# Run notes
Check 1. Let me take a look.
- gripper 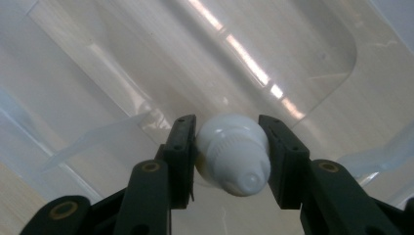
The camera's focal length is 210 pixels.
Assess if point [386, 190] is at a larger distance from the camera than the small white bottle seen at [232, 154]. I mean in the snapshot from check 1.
Yes.
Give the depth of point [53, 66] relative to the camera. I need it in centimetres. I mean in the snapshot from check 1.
Approx. 17.2 cm.
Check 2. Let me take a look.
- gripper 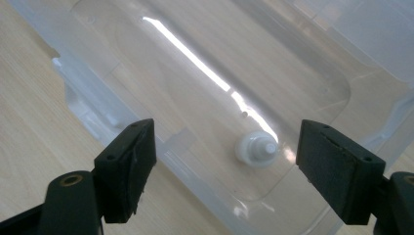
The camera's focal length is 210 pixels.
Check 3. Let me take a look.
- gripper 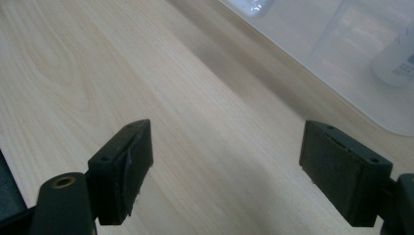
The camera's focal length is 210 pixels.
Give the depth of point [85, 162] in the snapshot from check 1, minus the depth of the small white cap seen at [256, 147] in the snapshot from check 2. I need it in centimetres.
-3.7 cm.
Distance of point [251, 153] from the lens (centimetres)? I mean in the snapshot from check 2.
Approx. 22.1 cm.
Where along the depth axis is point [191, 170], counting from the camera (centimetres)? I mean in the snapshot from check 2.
Approx. 22.0 cm.
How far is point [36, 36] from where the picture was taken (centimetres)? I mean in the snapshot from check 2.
Approx. 24.6 cm.
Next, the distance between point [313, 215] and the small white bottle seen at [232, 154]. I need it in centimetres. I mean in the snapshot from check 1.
Approx. 3.1 cm.
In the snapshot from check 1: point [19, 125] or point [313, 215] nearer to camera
Point [313, 215].
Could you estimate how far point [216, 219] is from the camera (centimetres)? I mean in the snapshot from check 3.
Approx. 12.5 cm.
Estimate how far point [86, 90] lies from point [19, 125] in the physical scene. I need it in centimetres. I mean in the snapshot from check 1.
Approx. 6.7 cm.
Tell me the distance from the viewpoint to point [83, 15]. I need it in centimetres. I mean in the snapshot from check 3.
Approx. 19.6 cm.
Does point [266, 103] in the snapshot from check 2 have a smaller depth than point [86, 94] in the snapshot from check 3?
No.
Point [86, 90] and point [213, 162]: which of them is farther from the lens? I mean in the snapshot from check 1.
Point [86, 90].
